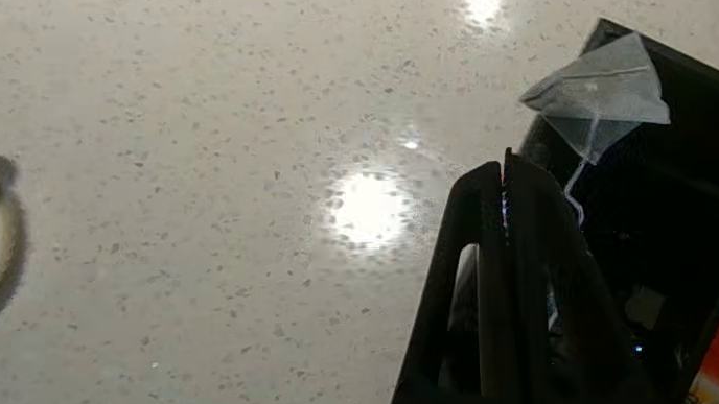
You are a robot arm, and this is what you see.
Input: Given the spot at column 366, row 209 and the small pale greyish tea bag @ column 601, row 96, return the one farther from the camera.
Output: spot at column 366, row 209
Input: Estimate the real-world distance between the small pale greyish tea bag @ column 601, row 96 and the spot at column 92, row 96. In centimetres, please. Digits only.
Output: 24.9
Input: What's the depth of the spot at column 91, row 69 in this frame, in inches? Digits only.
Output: 13.9
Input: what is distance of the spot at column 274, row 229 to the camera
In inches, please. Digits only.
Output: 12.4
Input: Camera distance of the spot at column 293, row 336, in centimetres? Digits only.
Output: 29.8
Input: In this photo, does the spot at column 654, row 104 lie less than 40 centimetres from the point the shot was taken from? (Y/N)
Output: Y
